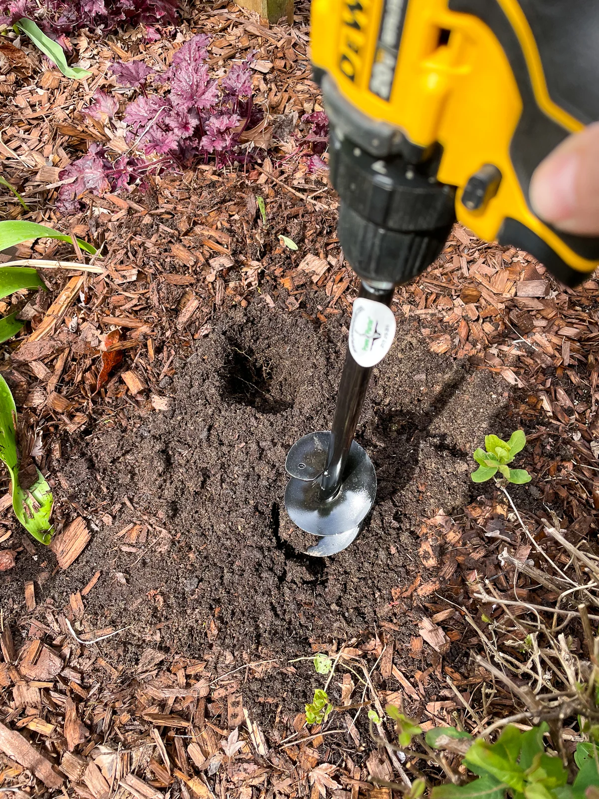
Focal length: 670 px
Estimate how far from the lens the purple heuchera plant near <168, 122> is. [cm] 73.4 cm.
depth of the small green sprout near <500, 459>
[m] 0.554 m.
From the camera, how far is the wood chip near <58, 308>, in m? 0.691 m.
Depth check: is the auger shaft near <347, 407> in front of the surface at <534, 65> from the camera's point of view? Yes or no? No.
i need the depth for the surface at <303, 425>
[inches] 24.8 in.
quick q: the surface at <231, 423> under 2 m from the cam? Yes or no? Yes.
